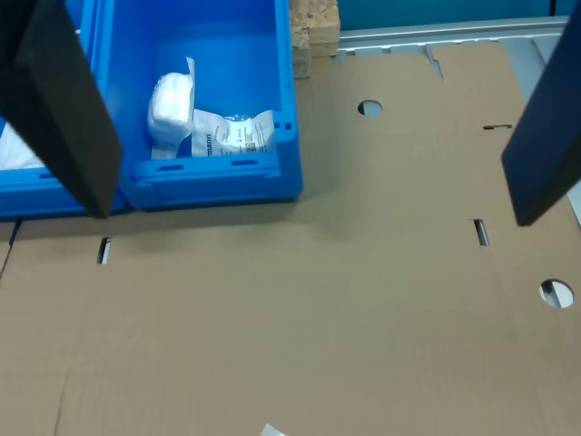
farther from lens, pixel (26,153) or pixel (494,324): pixel (26,153)
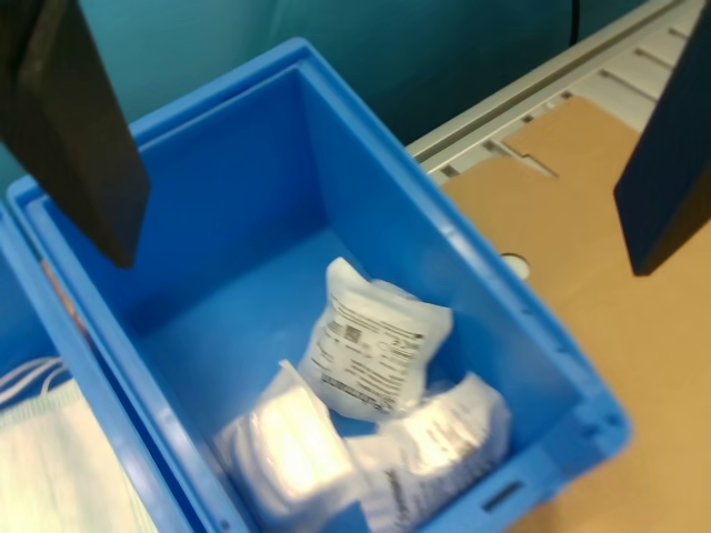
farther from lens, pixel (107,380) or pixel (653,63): pixel (653,63)
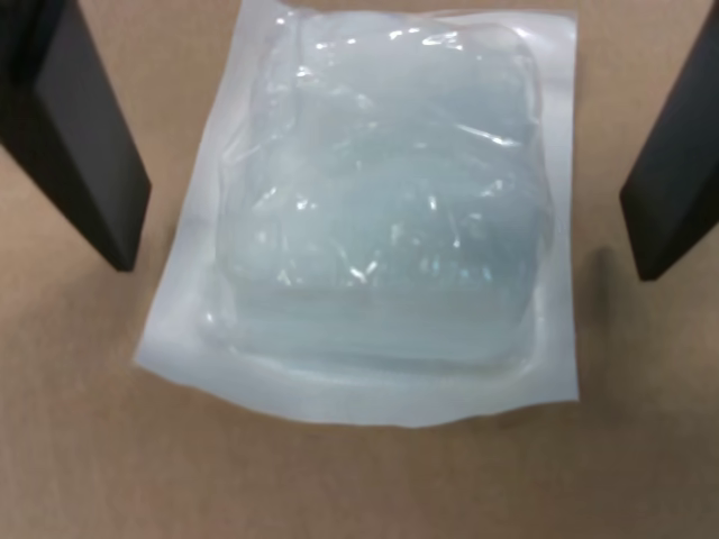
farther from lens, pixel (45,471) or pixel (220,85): pixel (220,85)
